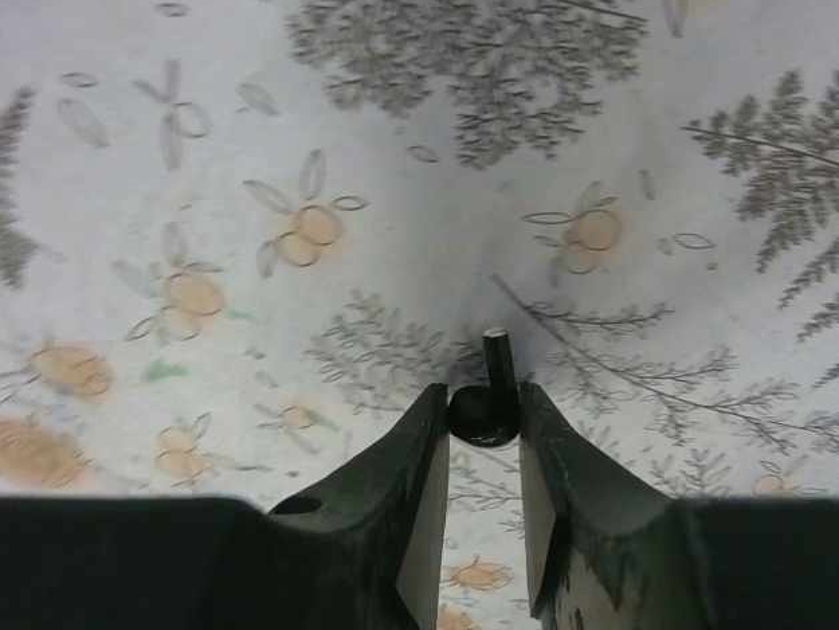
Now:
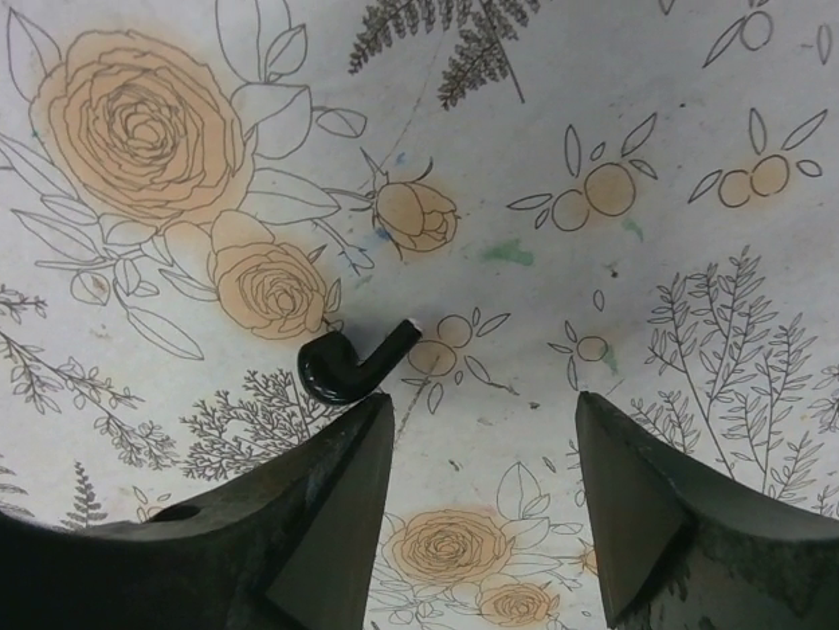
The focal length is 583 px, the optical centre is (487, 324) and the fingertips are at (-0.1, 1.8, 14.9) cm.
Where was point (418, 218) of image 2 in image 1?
[74, 371]
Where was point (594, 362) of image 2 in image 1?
[310, 427]
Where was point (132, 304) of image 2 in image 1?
out of view
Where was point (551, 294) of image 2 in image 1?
[224, 389]
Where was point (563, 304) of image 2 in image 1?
[240, 392]
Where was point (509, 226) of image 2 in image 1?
[144, 351]
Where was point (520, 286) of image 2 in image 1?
[193, 392]
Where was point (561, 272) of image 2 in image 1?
[214, 369]
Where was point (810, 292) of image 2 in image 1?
[456, 304]
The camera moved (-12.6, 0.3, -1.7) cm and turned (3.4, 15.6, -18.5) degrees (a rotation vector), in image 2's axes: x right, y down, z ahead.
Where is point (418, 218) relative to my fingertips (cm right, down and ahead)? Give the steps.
Same point in image 1: (74, 371)
Lens distortion: small
With the camera's turn undone = (74, 371) rotated by (-3.4, -15.6, 18.5) degrees = (-225, 221)
Disparity in x = -225 - 418 = -643 px
Pixels from centre = -225 - 487 = -712 px
Depth = (focal length * move right - pixels from centre * move ahead) / disparity = (583 * (-12.6) - (-712) * (-1.7)) / (-643) = (-7345.8 - 1210.4) / (-643) = -8556.2 / (-643) = 13.3 cm
Right of the camera = (x - centre x) * depth / focal length = (418 - 487) * 13.3 / 583 = -1.6 cm
Down from the camera = (y - centre y) * depth / focal length = (218 - 324) * 13.3 / 583 = -2.4 cm
Offset = (right, down, depth) - fingertips = (-1.6, -2.4, 13.3) - (-0.1, 1.8, 14.9) = (-1.5, -4.2, -1.6) cm
Would closing now pinch that exact spot? no
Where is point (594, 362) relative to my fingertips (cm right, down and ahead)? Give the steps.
Same point in image 1: (310, 427)
Lens distortion: small
With the camera's turn undone = (310, 427) rotated by (-3.4, -15.6, 18.5) degrees = (80, 381)
Disparity in x = 80 - 594 = -514 px
Pixels from centre = 80 - 487 = -407 px
Depth = (focal length * move right - pixels from centre * move ahead) / disparity = (583 * (-12.6) - (-407) * (-1.7)) / (-514) = (-7345.8 - 691.9) / (-514) = -8037.7 / (-514) = 15.6 cm
Right of the camera = (x - centre x) * depth / focal length = (594 - 487) * 15.6 / 583 = 2.9 cm
Down from the camera = (y - centre y) * depth / focal length = (362 - 324) * 15.6 / 583 = 1.0 cm
Offset = (right, down, depth) - fingertips = (2.9, 1.0, 15.6) - (-0.1, 1.8, 14.9) = (3.0, -0.8, 0.7) cm
Would closing now pinch that exact spot? maybe
